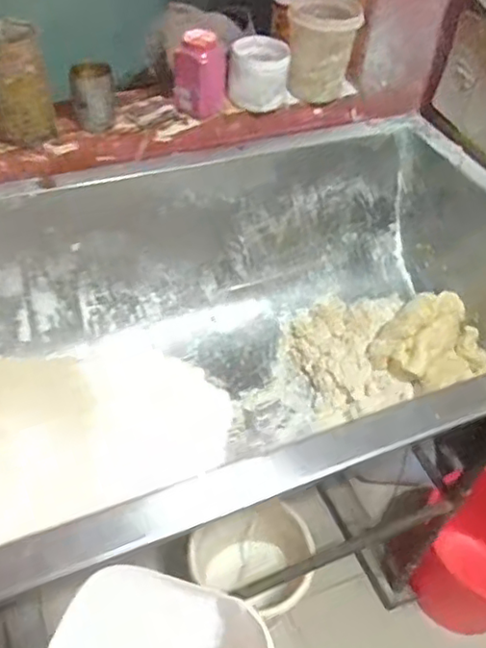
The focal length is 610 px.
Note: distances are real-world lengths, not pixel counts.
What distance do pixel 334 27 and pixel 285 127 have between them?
207 mm

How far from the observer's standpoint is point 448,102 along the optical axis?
1.248 metres

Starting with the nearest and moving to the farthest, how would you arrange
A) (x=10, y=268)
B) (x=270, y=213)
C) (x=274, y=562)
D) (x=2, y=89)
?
(x=2, y=89) < (x=10, y=268) < (x=270, y=213) < (x=274, y=562)

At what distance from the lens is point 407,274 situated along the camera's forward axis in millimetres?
1431

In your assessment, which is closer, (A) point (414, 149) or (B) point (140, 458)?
(B) point (140, 458)

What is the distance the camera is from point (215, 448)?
111.2 cm

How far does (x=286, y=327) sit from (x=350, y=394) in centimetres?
21.2

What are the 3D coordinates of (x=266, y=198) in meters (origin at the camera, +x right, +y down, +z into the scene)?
(0.047, -0.257, 1.241)

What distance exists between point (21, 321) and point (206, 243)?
1.286 ft

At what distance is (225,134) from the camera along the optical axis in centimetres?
119.5

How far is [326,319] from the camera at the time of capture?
4.318ft

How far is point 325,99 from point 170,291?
50.8cm

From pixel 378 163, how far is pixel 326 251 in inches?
8.62

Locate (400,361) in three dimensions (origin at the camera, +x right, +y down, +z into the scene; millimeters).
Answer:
(302, 71, 1166)

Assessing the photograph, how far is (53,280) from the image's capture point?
1.148m

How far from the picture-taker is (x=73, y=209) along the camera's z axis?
3.631 feet

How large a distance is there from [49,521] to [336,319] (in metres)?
0.695

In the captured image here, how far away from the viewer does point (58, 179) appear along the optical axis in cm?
109.7

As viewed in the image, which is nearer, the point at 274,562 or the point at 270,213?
the point at 270,213

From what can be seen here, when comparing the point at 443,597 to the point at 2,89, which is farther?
the point at 443,597

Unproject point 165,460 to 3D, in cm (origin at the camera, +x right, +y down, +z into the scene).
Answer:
(-13.6, 23.7, 107.2)

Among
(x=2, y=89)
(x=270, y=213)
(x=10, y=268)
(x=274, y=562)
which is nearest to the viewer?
(x=2, y=89)

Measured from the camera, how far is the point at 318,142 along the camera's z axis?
4.085 ft
